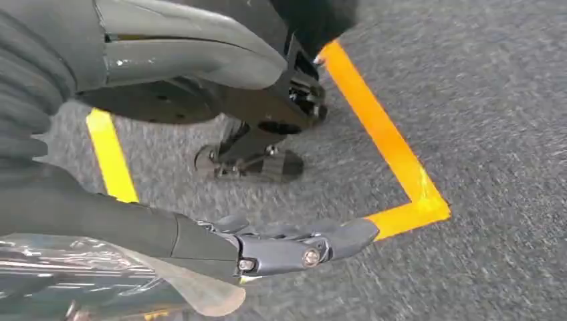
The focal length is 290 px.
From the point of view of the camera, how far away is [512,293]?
0.826 feet

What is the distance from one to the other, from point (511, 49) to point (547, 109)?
71 millimetres

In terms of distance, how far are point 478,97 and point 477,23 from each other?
0.281ft

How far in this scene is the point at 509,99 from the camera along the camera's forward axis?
0.941 ft

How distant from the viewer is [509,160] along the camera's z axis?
275 millimetres

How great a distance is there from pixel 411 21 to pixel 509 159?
0.176m

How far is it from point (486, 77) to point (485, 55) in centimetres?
2.4

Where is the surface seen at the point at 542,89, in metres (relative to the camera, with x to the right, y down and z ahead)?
(0.256, -0.072, 0.284)

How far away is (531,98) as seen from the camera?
11.16 inches

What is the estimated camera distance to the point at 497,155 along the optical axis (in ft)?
0.909

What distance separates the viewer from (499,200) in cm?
26.8

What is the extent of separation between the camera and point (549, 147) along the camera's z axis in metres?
0.272

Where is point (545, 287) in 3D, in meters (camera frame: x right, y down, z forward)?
(0.227, 0.108, 0.249)

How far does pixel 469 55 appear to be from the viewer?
0.301 m
